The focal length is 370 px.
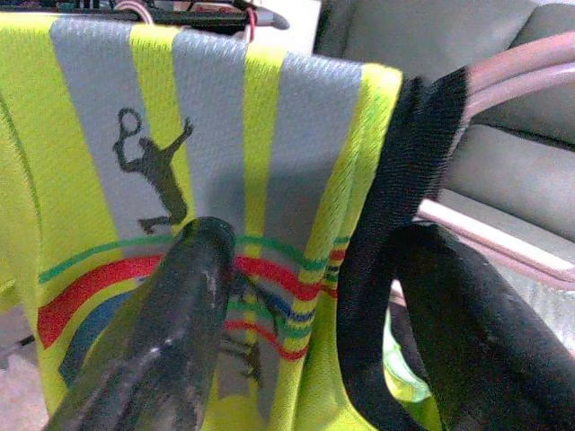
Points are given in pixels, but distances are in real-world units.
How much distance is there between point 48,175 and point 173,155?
0.141ft

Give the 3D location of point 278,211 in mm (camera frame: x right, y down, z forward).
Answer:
(-3, -1, 97)

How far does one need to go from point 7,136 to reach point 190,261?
7.3 cm

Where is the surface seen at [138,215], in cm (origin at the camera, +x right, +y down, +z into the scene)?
(-4.8, 0.0, 11.6)

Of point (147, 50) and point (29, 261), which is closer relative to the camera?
point (147, 50)

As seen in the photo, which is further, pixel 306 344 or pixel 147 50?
pixel 306 344

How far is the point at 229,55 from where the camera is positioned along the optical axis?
0.256 feet

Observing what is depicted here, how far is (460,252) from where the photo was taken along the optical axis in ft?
0.258

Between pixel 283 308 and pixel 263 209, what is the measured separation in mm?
31

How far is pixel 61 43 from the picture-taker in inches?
3.33

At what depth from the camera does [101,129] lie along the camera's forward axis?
0.099 meters

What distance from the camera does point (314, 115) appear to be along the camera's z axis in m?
0.078

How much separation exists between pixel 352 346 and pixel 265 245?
0.037 m

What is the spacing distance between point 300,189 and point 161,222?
5.1cm

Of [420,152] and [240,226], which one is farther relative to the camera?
[240,226]

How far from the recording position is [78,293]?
0.136 m

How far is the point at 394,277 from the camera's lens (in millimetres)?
102

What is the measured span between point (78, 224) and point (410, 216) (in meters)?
0.105

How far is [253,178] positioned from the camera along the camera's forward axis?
9.5 cm

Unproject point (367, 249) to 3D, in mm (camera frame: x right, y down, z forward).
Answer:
(20, 9, 93)

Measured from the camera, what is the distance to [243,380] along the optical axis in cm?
12.7
